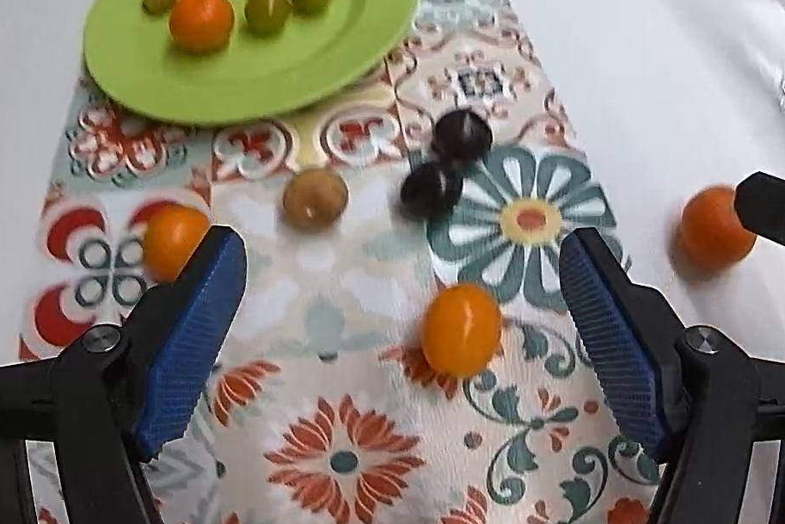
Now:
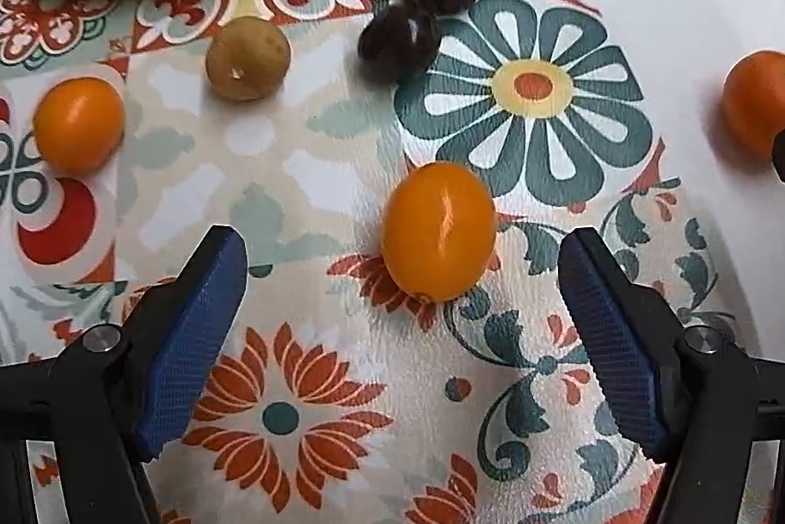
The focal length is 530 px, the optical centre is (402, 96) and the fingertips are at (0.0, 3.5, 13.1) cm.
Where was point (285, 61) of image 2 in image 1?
[344, 202]
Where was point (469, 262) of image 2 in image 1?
[482, 349]
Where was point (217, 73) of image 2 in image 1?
[293, 211]
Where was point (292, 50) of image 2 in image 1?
[349, 194]
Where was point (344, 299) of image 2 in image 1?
[391, 378]
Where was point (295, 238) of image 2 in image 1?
[354, 334]
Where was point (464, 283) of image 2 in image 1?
[479, 365]
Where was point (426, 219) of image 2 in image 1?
[453, 323]
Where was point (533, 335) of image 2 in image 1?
[527, 403]
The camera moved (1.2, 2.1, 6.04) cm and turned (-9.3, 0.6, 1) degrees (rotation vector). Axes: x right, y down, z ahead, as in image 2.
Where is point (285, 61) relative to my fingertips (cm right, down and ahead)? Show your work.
Same point in image 1: (344, 202)
Lens distortion: small
Without the rotation = (344, 202) rotated by (9.3, -0.6, -1) degrees = (341, 116)
Disparity in x = 341 − 285 = 56 px
Pixels from centre = 341 − 402 = -61 px
Depth = (focal length × move right − pixels from centre × move ahead) / disparity = (530 × 1.2 − (-61) × 6.04) / 56 = (636 − (-368.44)) / 56 = 1004.44 / 56 = 17.9 cm
Right of the camera = (x − centre x) × depth / focal length = (285 − 402) × 17.9 / 530 = -4.0 cm
Down from the camera = (y − centre y) × depth / focal length = (61 − 96) × 17.9 / 530 = -1.2 cm
Offset = (right, down, depth) − fingertips = (-4.0, -1.2, 17.9) − (0.0, 3.5, 13.1) = (-4.0, -4.7, 4.8) cm
Would the fingertips close on that exact spot? no
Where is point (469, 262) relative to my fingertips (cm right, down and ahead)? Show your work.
Same point in image 1: (482, 349)
Lens distortion: too large to triangulate
Depth ≈ 13.1 cm
Right of the camera = (x − centre x) × depth / focal length = (469 − 402) × 13.1 / 530 = 1.7 cm
Down from the camera = (y − centre y) × depth / focal length = (262 − 96) × 13.1 / 530 = 4.1 cm
Offset = (right, down, depth) − fingertips = (1.7, 4.1, 13.1) − (0.0, 3.5, 13.1) = (1.7, 0.6, 0.0) cm
Would the fingertips close on that exact spot? yes
